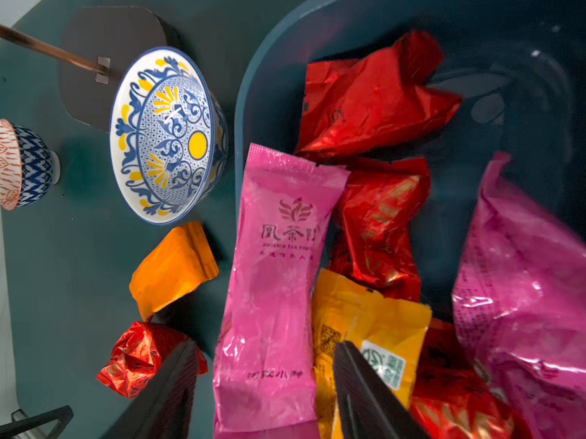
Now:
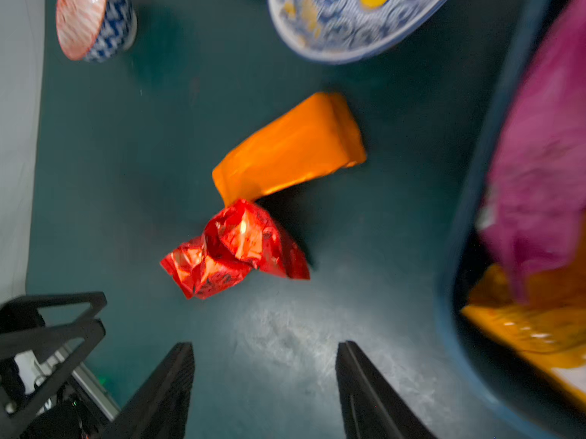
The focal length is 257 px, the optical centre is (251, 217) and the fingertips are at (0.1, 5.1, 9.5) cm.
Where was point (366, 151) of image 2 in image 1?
[218, 266]
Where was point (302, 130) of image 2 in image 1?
[170, 257]
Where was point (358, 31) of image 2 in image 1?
[194, 174]
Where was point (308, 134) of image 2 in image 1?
[174, 261]
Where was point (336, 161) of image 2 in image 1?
[194, 282]
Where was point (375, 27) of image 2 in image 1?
[204, 170]
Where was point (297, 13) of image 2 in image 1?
[143, 175]
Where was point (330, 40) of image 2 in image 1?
[177, 184]
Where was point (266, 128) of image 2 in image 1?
[152, 253]
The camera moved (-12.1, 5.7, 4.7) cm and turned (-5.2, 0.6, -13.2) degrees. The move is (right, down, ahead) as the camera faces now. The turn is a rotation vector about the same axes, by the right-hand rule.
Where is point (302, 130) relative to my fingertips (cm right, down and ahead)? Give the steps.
In image 1: (170, 257)
Lens distortion: small
Corrected for the turn = (170, 257) rotated by (5.2, -0.6, 13.2) degrees = (163, 214)
Disparity in x = 163 - 302 = -139 px
Pixels from centre = 163 - 251 = -88 px
Depth = (focal length · move right - pixels from centre · move ahead) / disparity = (257 · (-12.1) - (-88) · 4.7) / (-139) = (-3109.7 - (-413.6)) / (-139) = -2696.1 / (-139) = 19.4 cm
Right of the camera ≈ 3.9 cm
Down from the camera ≈ -6.1 cm
Offset = (right, down, depth) - fingertips = (3.9, -6.1, 19.4) - (0.1, 5.1, 9.5) = (3.8, -11.2, 9.9) cm
Would closing now pinch that exact spot? no
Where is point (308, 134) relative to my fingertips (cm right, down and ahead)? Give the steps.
In image 1: (174, 261)
Lens distortion: small
Corrected for the turn = (174, 261) rotated by (5.2, -0.6, 13.2) degrees = (166, 219)
Disparity in x = 166 - 308 = -142 px
Pixels from centre = 166 - 251 = -85 px
Depth = (focal length · move right - pixels from centre · move ahead) / disparity = (257 · (-12.1) - (-85) · 4.7) / (-142) = (-3109.7 - (-399.5)) / (-142) = -2710.2 / (-142) = 19.1 cm
Right of the camera ≈ 4.3 cm
Down from the camera ≈ -5.7 cm
Offset = (right, down, depth) - fingertips = (4.3, -5.7, 19.1) - (0.1, 5.1, 9.5) = (4.2, -10.8, 9.6) cm
Would closing now pinch that exact spot? no
